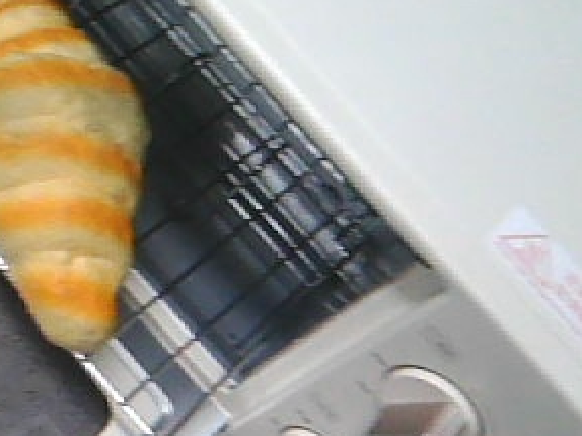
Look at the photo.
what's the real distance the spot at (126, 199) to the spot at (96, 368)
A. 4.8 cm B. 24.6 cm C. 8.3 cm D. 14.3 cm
C.
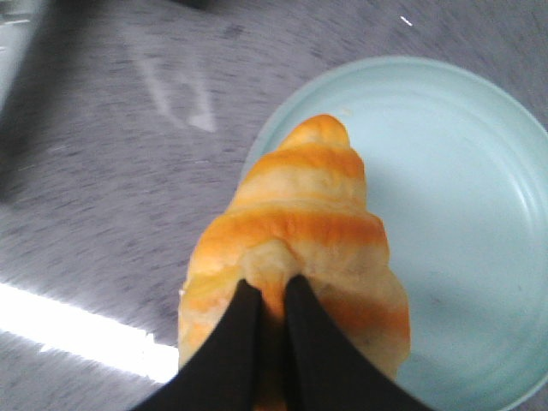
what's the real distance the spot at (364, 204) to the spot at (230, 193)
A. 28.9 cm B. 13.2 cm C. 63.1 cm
B.
